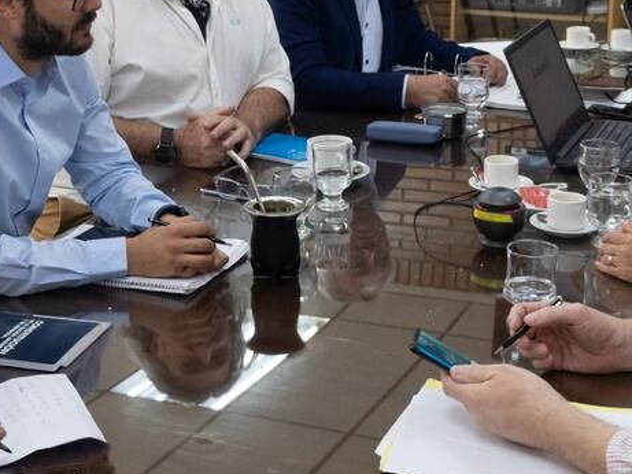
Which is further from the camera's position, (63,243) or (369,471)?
(63,243)

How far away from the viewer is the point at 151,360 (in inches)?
72.7

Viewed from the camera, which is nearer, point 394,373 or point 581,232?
point 394,373

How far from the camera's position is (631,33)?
3.79 meters

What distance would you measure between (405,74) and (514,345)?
64.0 inches

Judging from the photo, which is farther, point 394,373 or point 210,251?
point 210,251

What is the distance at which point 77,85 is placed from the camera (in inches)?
105

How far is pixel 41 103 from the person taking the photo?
251 centimetres

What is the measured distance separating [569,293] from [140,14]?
62.4 inches

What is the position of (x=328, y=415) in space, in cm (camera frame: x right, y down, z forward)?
(2, 23, 167)

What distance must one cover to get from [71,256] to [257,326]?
37 cm

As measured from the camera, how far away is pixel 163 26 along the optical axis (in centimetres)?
325

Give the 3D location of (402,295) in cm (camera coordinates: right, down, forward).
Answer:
(14, 9, 207)

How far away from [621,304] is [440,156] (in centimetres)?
94

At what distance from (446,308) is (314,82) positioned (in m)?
1.53

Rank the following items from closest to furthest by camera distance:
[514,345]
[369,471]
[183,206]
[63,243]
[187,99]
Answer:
[369,471]
[514,345]
[63,243]
[183,206]
[187,99]

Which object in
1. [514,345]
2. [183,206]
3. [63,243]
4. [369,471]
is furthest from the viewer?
[183,206]

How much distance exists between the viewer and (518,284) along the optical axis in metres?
2.04

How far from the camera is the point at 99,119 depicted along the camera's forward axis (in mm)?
2656

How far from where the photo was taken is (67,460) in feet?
5.14

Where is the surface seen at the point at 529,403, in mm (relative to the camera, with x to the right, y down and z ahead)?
(251, 194, 1526)

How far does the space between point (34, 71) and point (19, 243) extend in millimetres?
472

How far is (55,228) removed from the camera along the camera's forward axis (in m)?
2.60
